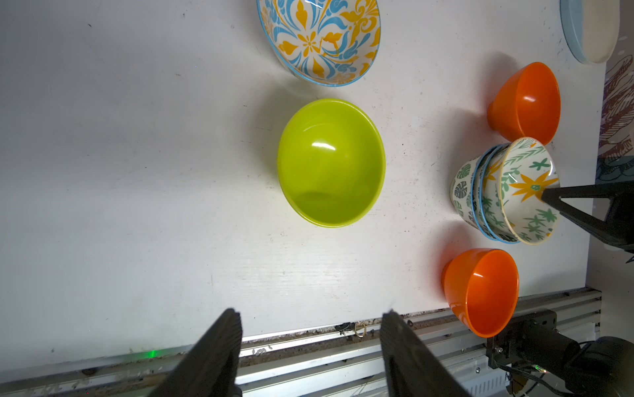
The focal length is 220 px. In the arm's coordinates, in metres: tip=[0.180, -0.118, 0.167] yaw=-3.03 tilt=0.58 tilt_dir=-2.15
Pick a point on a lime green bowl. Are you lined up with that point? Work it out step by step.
Lime green bowl: pixel (331, 153)
Where the gripper would land: (258, 239)
Gap right in the image ~ 0.079 m
Gap up in the image ~ 0.088 m
Image right, in the arm's axes = (cos(yaw), sin(yaw)) = (cos(-3.03), sin(-3.03)) = (-0.994, -0.111)
Image up, in the arm's axes = (-sin(yaw), cos(yaw)) = (0.111, -0.994)
Move = gap right * image right + gap up * image up = 0.079 * (-0.994, -0.111) + 0.088 * (0.111, -0.994) = (-0.069, -0.096) m
New position = tip + move = (0.180, -0.118) + (-0.069, -0.096) = (0.111, -0.214) m
Distance to move = sqrt((-0.069)**2 + (-0.096)**2) = 0.118 m
Lined up (within 0.02 m)? 0.118 >= 0.02, so no
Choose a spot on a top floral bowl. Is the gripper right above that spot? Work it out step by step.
Top floral bowl: pixel (324, 35)
Where the gripper would land: (258, 239)
Gap right in the image ~ 0.075 m
Gap up in the image ~ 0.213 m
Image right, in the arm's axes = (cos(yaw), sin(yaw)) = (cos(-3.03), sin(-3.03)) = (-0.994, -0.111)
Image up, in the arm's axes = (-sin(yaw), cos(yaw)) = (0.111, -0.994)
Move = gap right * image right + gap up * image up = 0.075 * (-0.994, -0.111) + 0.213 * (0.111, -0.994) = (-0.051, -0.220) m
New position = tip + move = (0.180, -0.118) + (-0.051, -0.220) = (0.129, -0.338) m
Distance to move = sqrt((-0.051)**2 + (-0.220)**2) = 0.226 m
Lined up (within 0.02 m)? 0.226 >= 0.02, so no
